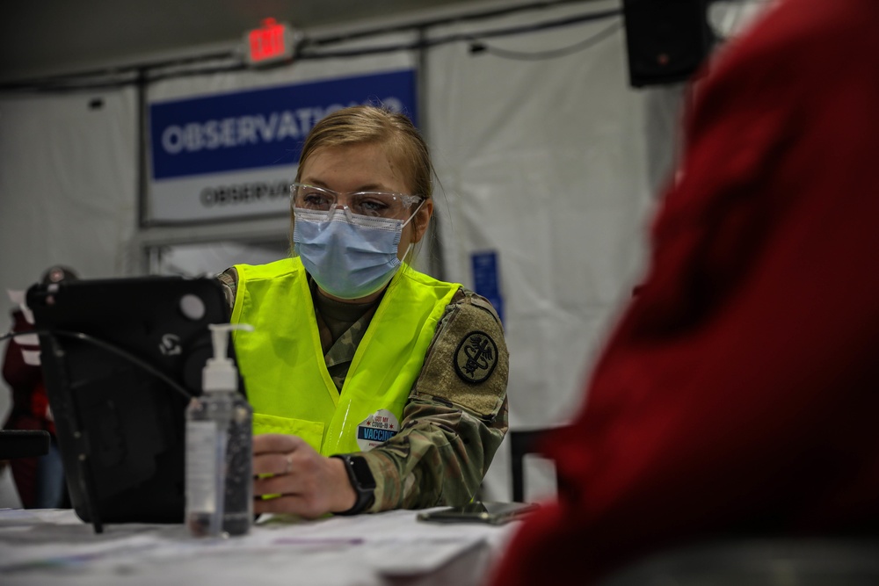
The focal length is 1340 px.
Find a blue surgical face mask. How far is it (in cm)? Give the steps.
Location: (347, 250)
Edges: (293, 238), (400, 263)
Size in pixels = √((400 − 293)² + (263 − 238)²) = 110 px
True size ≈ 13.9 cm
Distance from the camera = focal length × true size / size in pixels = 1340 × 13.9 / 110 = 169.3 cm
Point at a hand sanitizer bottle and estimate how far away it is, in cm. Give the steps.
Location: (219, 448)
Edges: (219, 536), (221, 323)
Size in pixels = √((221 − 219)² + (536 − 323)²) = 213 px
True size ≈ 17.7 cm
Distance from the camera = focal length × true size / size in pixels = 1340 × 17.7 / 213 = 111.4 cm
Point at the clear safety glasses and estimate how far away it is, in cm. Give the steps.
Location: (353, 202)
Edges: (292, 197), (422, 200)
Size in pixels = √((422 − 292)² + (200 − 197)²) = 130 px
True size ≈ 16.4 cm
Distance from the camera = focal length × true size / size in pixels = 1340 × 16.4 / 130 = 169.0 cm
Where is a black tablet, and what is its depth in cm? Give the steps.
Location: (124, 387)
Edges: (119, 521), (129, 278)
Size in pixels = √((129 − 119)² + (521 − 278)²) = 243 px
True size ≈ 21.6 cm
Distance from the camera = focal length × true size / size in pixels = 1340 × 21.6 / 243 = 119.1 cm
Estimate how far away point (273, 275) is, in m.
1.717
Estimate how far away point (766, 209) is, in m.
0.861
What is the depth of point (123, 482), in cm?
119.9
